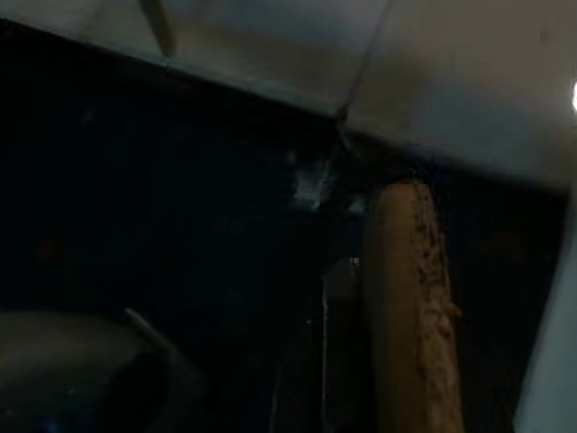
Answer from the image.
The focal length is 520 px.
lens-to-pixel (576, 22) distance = 826 mm.
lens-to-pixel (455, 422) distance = 63 mm.
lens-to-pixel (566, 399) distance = 676 mm.
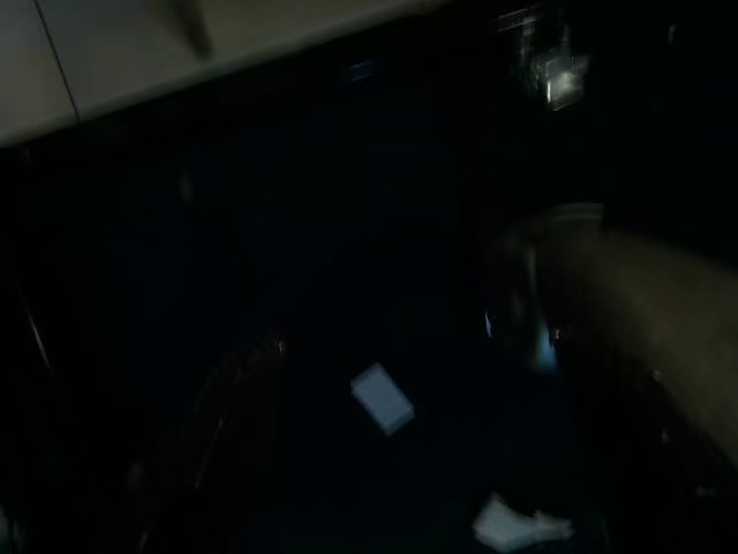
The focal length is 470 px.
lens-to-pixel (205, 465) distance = 68 mm.
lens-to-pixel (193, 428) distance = 73 mm.
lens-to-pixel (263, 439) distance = 91 mm.
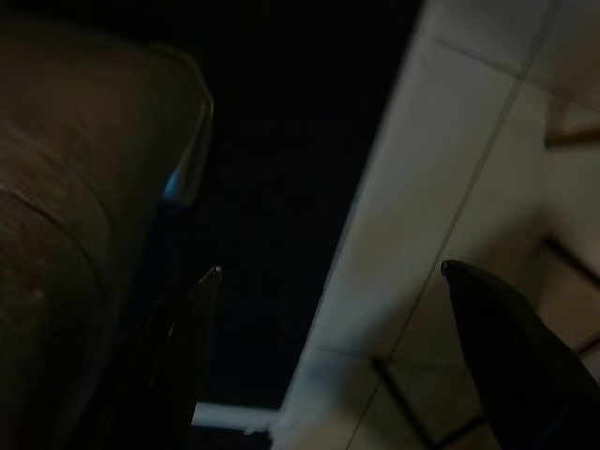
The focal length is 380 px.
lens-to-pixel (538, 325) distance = 78 mm.
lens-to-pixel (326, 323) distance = 775 mm.
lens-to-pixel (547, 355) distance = 71 mm.
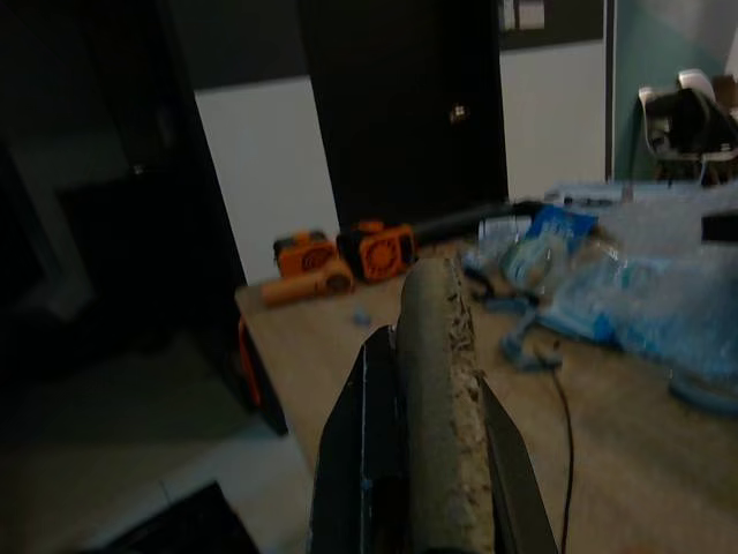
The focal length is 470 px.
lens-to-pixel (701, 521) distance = 224 mm.
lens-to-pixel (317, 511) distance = 65 mm.
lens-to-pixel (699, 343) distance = 337 mm.
